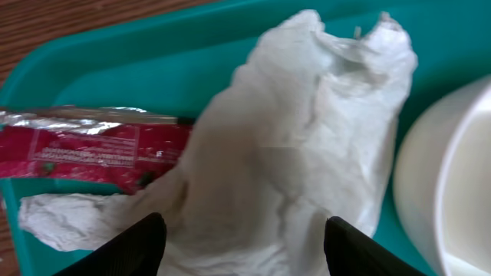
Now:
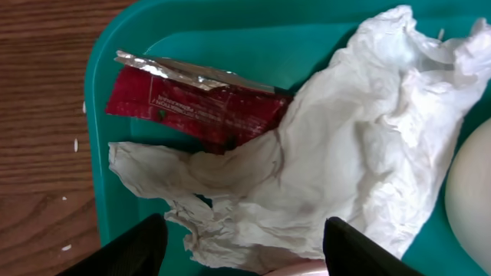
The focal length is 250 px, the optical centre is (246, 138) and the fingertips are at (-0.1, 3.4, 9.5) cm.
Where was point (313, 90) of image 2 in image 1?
[210, 116]
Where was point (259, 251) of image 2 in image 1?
out of view
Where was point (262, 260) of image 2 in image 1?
out of view
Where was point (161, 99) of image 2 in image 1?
[49, 151]
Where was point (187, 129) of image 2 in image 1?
[87, 177]
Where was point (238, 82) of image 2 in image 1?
[133, 119]
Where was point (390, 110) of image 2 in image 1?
[303, 123]
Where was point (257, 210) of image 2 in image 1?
[173, 250]
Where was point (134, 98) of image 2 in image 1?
[12, 156]
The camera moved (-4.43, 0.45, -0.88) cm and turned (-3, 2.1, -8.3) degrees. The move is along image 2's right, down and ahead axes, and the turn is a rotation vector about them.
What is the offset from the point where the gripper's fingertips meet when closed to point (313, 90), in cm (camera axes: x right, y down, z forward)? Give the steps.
Same point in image 1: (210, 116)
Lens distortion: small
Without the rotation = (210, 116) rotated by (3, -2.1, 8.3) degrees = (205, 97)
Parallax in x = 205 − 313 = -108 px
Pixels from centre = 205 − 246 = -41 px
Depth = (focal length × move right − pixels from centre × move ahead) ÷ parallax = (250 × (-4.43) − (-41) × (-0.88)) ÷ (-108) = (-1107.5 − 36.08) ÷ (-108) = -1143.58 ÷ (-108) = 10.6 cm
Right of the camera = (x − centre x) × depth ÷ focal length = (313 − 246) × 10.6 ÷ 250 = 2.8 cm
Down from the camera = (y − centre y) × depth ÷ focal length = (90 − 138) × 10.6 ÷ 250 = -2.0 cm
Offset = (right, down, depth) − fingertips = (2.8, -2.0, 10.6) − (-0.1, 3.4, 9.5) = (2.9, -5.4, 1.1) cm
If I closed now, would that point be between the fingertips? no
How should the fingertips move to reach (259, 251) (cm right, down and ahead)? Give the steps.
Same point in image 1: out of view, so can't triangulate
Depth by eye ≈ 12.6 cm
Right of the camera = (x − centre x) × depth ÷ focal length = (259 − 246) × 12.6 ÷ 250 = 0.7 cm
Down from the camera = (y − centre y) × depth ÷ focal length = (251 − 138) × 12.6 ÷ 250 = 5.7 cm
Offset = (right, down, depth) − fingertips = (0.7, 5.7, 12.6) − (-0.1, 3.4, 9.5) = (0.8, 2.3, 3.1) cm
If I closed now, would that point be between the fingertips? no
